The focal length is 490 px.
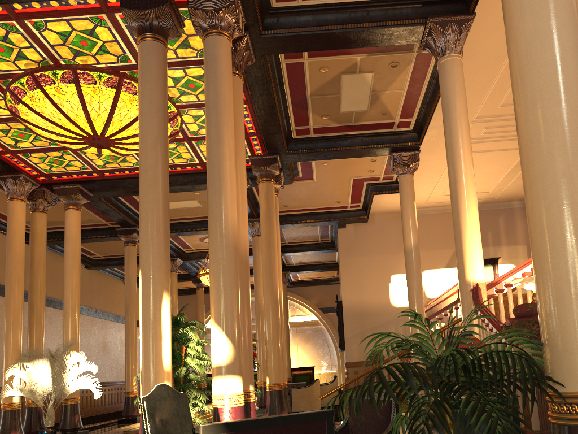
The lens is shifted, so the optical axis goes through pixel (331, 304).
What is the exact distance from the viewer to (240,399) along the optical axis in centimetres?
560

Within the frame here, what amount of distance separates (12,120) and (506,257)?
14052 millimetres

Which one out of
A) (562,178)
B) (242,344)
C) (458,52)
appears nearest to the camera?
(562,178)

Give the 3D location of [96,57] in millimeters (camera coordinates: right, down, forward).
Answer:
(-3648, -3843, 7639)

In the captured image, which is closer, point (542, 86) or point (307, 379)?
point (542, 86)

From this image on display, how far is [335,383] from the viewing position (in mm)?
15472

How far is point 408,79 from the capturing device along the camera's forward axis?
8.87 meters

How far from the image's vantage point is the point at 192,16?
6.12m

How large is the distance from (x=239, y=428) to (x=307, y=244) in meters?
17.8

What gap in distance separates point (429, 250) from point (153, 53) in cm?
1188

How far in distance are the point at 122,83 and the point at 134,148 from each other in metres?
1.73

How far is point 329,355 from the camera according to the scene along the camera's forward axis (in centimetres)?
2731

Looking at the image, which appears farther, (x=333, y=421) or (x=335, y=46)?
(x=335, y=46)

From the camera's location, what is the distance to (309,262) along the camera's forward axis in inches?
902

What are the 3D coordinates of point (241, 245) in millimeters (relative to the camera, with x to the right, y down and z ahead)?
(-1176, -795, 6622)

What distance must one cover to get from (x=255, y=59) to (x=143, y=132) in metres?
2.50

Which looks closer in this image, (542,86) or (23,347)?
(542,86)

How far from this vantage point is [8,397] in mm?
10273

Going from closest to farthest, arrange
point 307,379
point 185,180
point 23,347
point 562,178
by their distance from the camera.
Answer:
point 562,178 → point 185,180 → point 23,347 → point 307,379

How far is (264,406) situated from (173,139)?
25.4 feet

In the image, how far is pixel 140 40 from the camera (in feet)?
20.1

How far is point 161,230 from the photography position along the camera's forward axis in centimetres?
583

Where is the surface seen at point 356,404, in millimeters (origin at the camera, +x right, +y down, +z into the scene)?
(133, 437, 2153)
